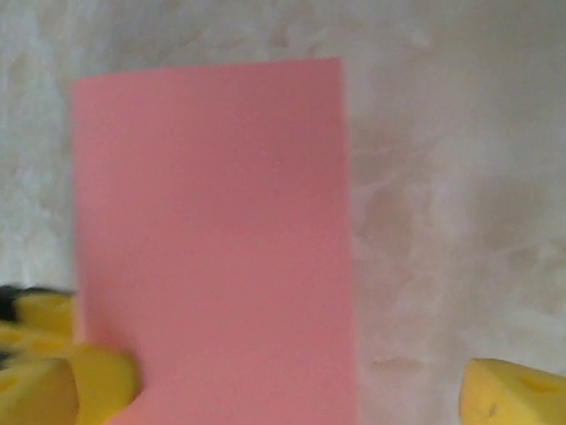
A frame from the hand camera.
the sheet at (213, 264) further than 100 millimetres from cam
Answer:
yes
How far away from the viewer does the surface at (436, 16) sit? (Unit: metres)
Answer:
around 0.180 metres
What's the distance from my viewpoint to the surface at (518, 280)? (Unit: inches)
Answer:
around 6.4 inches
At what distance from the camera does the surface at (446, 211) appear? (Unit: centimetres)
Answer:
around 17.9 centimetres
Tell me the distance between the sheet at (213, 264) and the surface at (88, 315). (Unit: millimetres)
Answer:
around 50 millimetres
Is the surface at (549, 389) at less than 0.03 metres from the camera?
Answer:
no
